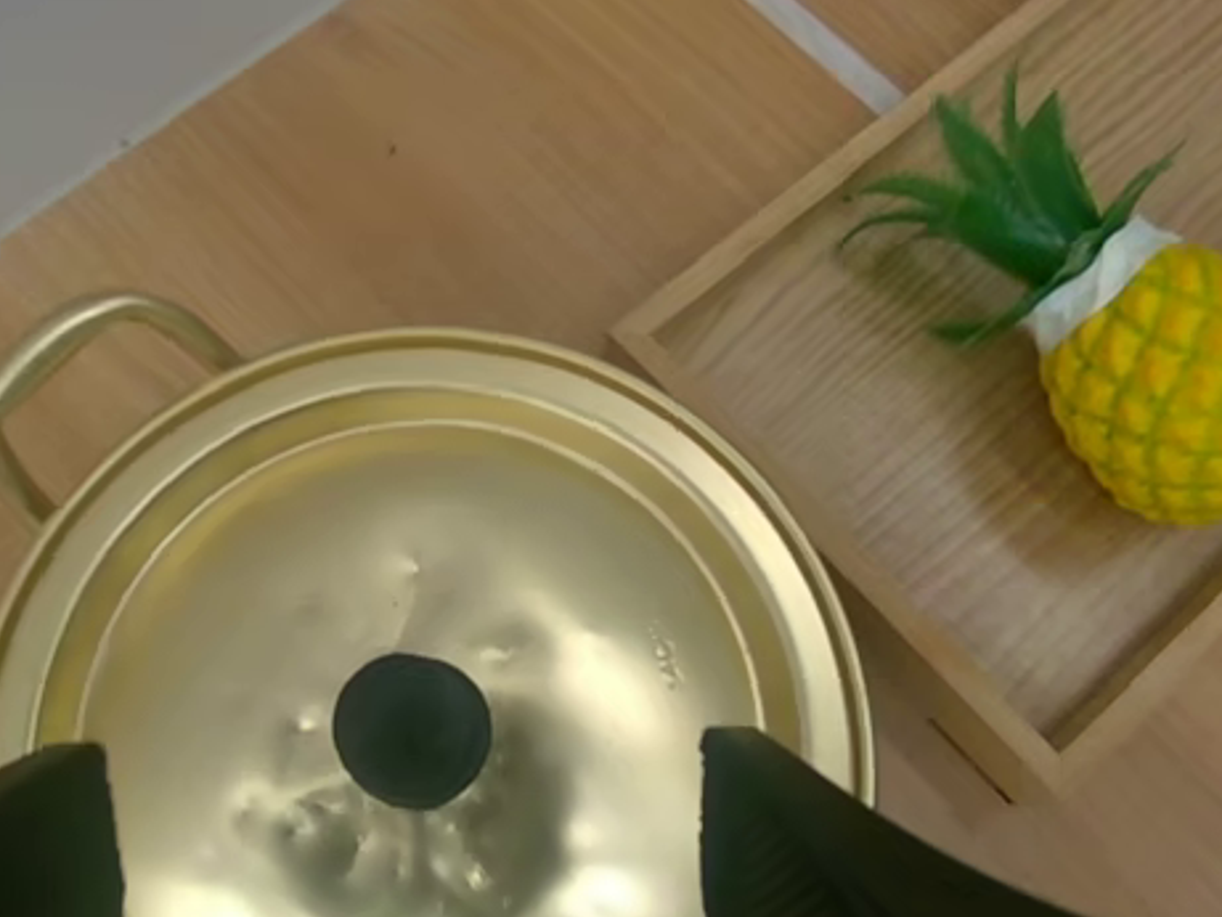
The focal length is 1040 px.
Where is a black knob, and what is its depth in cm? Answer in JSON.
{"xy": [412, 722], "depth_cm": 16.5}
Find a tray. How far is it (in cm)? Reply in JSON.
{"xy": [1043, 616], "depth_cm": 26.8}
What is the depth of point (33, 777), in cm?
10.2
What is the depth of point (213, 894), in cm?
18.6
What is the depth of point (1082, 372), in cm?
24.6
